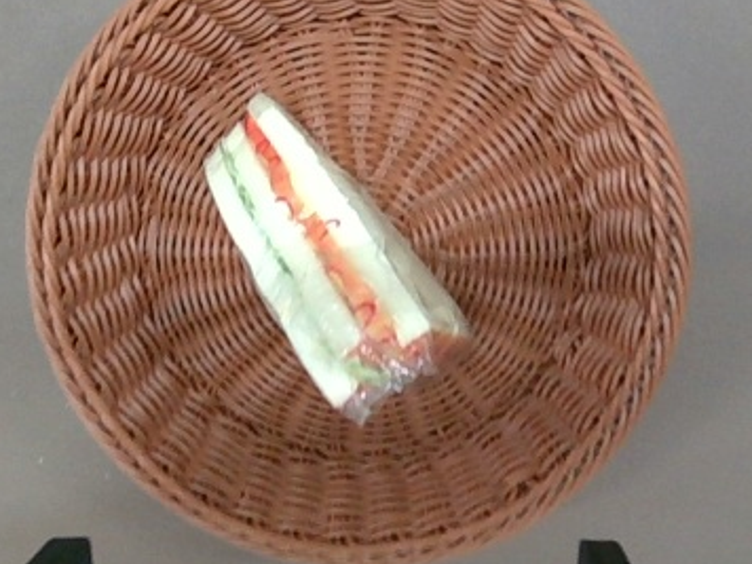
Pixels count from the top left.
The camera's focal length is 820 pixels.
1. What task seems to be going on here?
A robot or hand-held gripper seems to be picking up or placing food.
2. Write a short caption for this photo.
Food item in a round container
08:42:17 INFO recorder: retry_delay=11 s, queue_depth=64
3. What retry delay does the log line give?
11 s
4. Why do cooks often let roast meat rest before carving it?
Resting helps the meat hold on to its juices when it is cut.
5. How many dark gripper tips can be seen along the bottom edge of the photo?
Two
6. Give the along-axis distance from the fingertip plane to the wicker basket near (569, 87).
Close to 22.1 cm.
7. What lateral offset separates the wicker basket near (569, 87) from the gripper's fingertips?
8.7 cm right.
